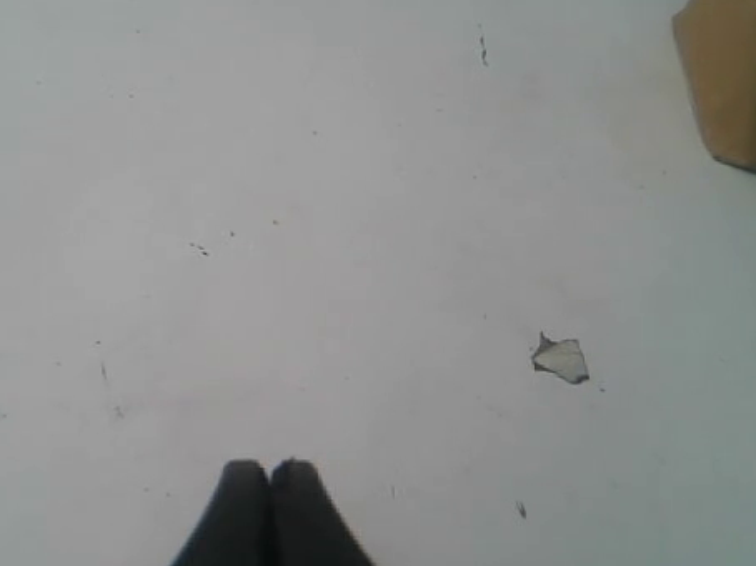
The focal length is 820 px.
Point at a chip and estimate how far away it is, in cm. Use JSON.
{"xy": [560, 358], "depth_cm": 29.8}
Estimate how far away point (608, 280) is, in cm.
33.0
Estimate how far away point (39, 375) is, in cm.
26.0
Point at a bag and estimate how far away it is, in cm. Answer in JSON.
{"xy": [741, 57], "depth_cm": 38.1}
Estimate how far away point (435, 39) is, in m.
0.436
